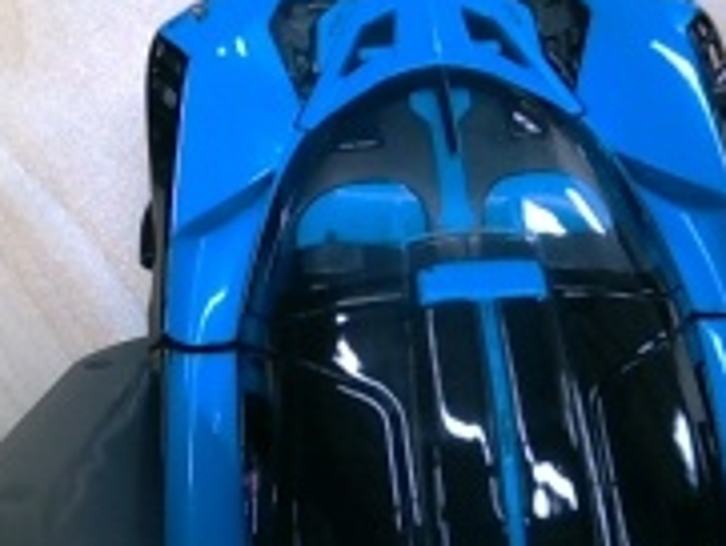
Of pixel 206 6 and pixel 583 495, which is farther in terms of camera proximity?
pixel 206 6

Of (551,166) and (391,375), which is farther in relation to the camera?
(551,166)

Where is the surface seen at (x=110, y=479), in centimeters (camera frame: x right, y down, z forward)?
(-2.0, 1.7, 7.0)

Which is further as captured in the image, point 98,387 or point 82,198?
point 82,198

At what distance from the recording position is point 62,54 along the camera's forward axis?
0.133m

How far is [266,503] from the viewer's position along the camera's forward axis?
0.072 meters

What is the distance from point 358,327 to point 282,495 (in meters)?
0.017

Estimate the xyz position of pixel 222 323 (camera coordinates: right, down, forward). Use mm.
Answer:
(-14, 5, 87)

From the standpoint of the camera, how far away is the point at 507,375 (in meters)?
0.066

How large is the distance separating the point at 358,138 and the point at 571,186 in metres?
0.024

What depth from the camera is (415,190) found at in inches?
3.69

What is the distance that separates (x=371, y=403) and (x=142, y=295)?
58 mm

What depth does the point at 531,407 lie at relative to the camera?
0.065m

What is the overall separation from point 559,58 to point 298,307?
4.4cm

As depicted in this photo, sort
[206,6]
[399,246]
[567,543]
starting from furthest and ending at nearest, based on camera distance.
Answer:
[206,6]
[399,246]
[567,543]

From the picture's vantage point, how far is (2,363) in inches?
4.46

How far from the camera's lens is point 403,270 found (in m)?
0.083

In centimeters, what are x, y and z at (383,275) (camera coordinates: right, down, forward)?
(0.2, 0.0, 8.4)

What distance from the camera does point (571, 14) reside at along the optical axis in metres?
0.106

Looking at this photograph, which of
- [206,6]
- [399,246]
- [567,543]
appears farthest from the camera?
[206,6]

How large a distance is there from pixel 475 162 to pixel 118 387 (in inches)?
1.73

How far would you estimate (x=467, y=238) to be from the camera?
88mm

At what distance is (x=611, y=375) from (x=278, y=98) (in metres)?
0.052
